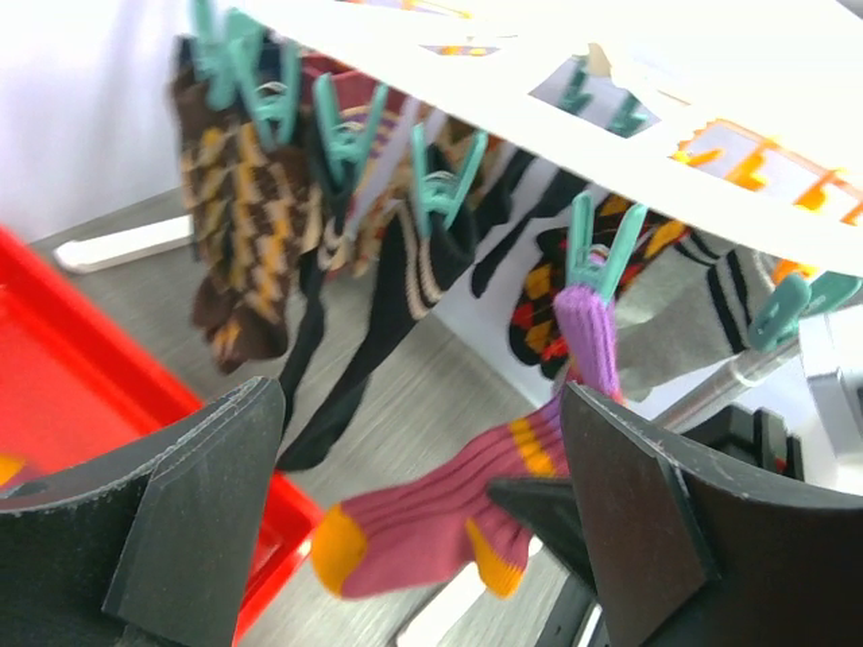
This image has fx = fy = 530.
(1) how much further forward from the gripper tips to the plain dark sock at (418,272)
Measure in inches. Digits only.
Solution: 4.5
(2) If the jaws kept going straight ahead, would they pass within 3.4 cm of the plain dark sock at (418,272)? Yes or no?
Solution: no
